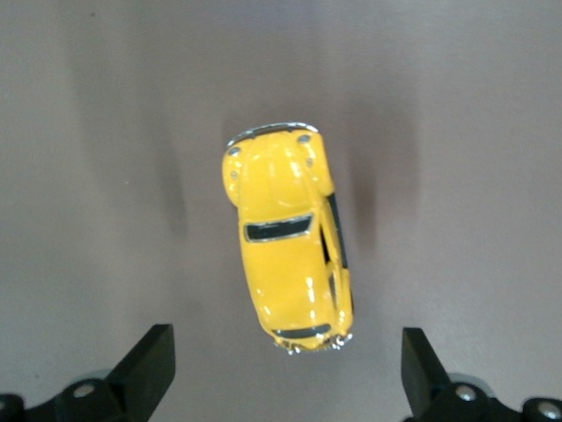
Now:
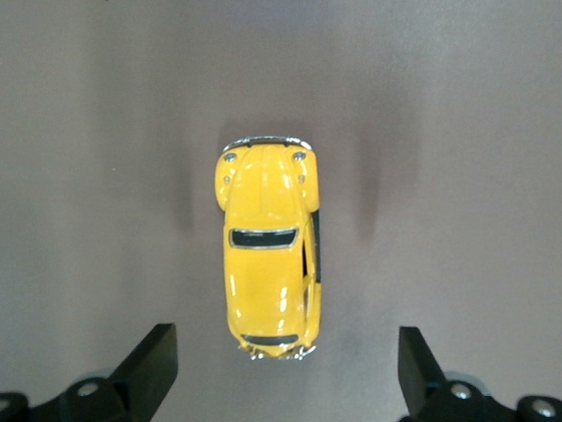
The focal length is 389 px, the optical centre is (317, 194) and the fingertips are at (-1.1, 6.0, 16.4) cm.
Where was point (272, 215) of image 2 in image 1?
[285, 203]
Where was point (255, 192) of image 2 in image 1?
[264, 184]
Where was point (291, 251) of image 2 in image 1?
[309, 238]
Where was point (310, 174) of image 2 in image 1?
[318, 157]
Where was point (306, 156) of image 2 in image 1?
[311, 139]
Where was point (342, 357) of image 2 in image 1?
[380, 344]
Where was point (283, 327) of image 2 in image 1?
[314, 317]
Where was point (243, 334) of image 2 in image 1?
[275, 329]
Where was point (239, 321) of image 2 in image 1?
[269, 317]
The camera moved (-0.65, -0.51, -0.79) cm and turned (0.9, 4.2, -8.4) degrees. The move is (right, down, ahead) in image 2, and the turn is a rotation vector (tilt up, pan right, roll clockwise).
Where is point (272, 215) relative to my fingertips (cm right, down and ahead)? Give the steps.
Same point in image 1: (285, 203)
Lens distortion: small, but the parallax is too slight for a reliable depth
Depth by eye ~ 16.4 cm
Right of the camera = (x - centre x) * depth / focal length = (272 - 317) * 16.4 / 389 = -1.9 cm
Down from the camera = (y - centre y) * depth / focal length = (215 - 194) * 16.4 / 389 = 0.9 cm
Offset = (right, down, depth) - fingertips = (-1.9, 0.9, 16.4) - (-1.1, 6.0, 16.4) = (-0.8, -5.1, 0.0) cm
If I closed now, would that point be between the fingertips? no
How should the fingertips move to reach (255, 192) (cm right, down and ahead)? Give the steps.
Same point in image 1: (264, 184)
Lens distortion: small
Without the rotation = (264, 184) rotated by (-0.9, -4.2, 8.4) degrees = (236, 180)
Parallax in x = 236 - 255 = -19 px
Pixels from centre = 236 - 317 = -81 px
Depth = (focal length * move right - pixels from centre * move ahead) / parallax = (389 * (-0.65) - (-81) * (-0.79)) / (-19) = (-252.85 - 63.99) / (-19) = -316.84 / (-19) = 16.7 cm
Right of the camera = (x - centre x) * depth / focal length = (255 - 317) * 16.7 / 389 = -2.7 cm
Down from the camera = (y - centre y) * depth / focal length = (192 - 194) * 16.7 / 389 = -0.1 cm
Offset = (right, down, depth) - fingertips = (-2.7, -0.1, 16.7) - (-1.1, 6.0, 16.4) = (-1.6, -6.1, 0.3) cm
If I closed now, would that point be between the fingertips? no
